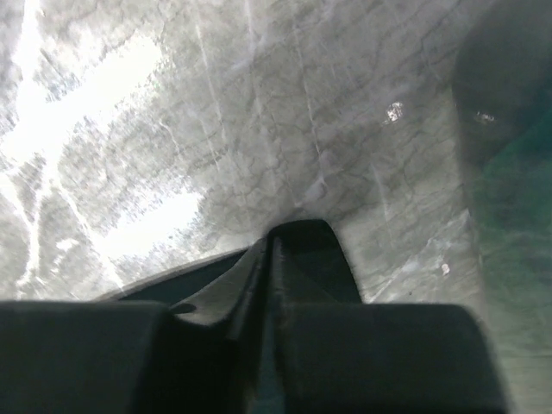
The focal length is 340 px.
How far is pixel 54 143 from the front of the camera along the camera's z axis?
12.0cm

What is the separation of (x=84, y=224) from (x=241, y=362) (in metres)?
0.096

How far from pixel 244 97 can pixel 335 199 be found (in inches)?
2.20

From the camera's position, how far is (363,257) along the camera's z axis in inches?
6.29

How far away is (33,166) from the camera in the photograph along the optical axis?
0.404 ft

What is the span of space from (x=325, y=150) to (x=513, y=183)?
0.085m

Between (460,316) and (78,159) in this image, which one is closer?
(460,316)

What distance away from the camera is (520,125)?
13.2 cm

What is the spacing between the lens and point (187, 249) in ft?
0.484

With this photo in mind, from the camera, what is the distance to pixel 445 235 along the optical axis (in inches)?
6.24

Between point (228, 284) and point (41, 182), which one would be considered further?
point (41, 182)

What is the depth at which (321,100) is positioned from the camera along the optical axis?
0.122 meters

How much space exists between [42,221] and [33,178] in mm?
19

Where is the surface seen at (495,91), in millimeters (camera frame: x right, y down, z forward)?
(80, -43, 127)

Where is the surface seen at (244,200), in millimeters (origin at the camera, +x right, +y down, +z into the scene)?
(-16, -2, 139)

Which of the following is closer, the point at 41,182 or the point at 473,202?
the point at 41,182

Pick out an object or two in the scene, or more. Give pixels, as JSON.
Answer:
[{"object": "black shirt", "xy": [302, 259]}]

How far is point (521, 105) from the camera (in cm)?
12.9
